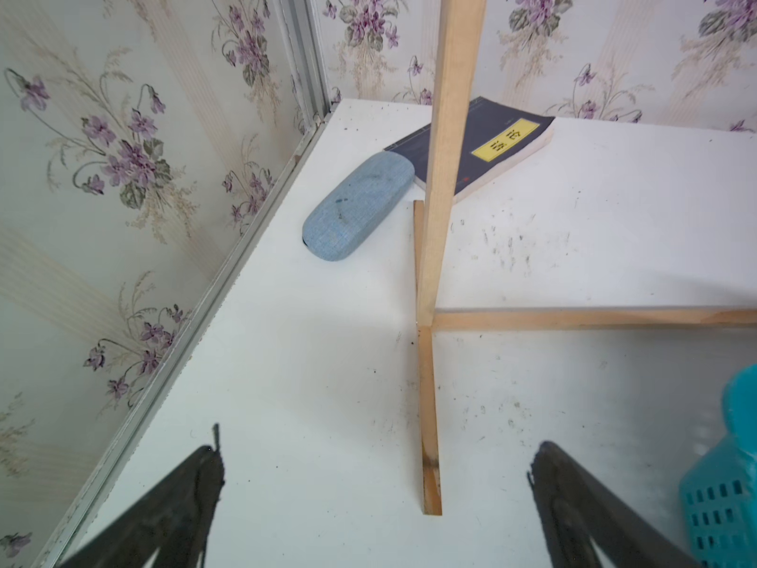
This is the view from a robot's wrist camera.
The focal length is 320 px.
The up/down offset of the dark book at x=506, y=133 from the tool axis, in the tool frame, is 0.060m up.
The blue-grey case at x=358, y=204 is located 0.288m from the end effector's fingertips.
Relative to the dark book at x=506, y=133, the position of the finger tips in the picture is lower.
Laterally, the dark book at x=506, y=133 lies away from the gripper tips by 0.171m to the right.
